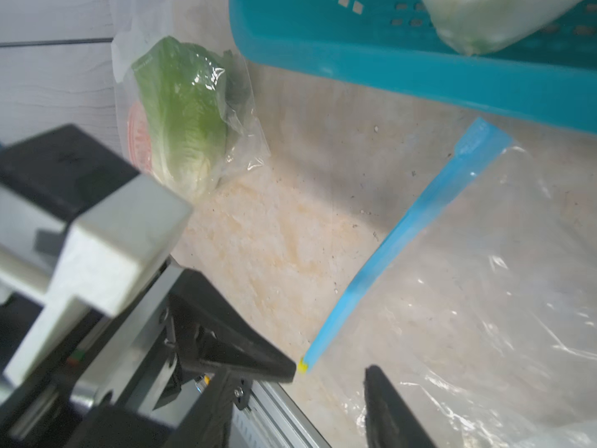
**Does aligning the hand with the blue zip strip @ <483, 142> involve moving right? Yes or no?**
Yes

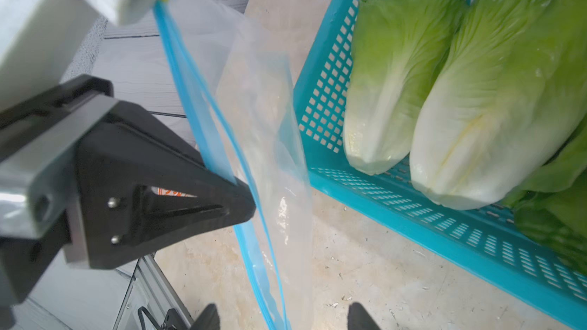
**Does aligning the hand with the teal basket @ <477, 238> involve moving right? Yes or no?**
Yes

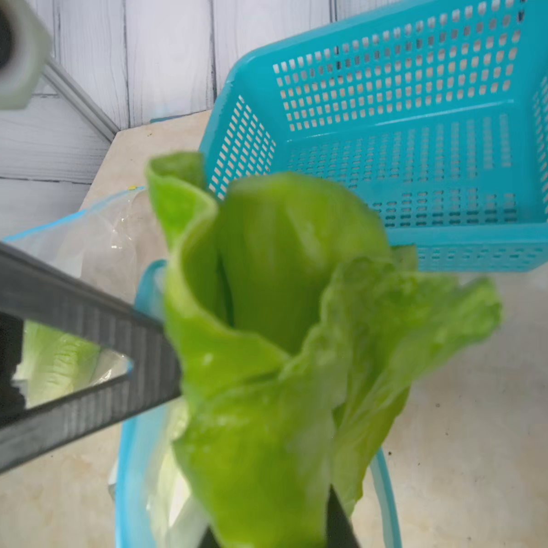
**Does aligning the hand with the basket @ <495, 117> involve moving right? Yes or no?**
Yes

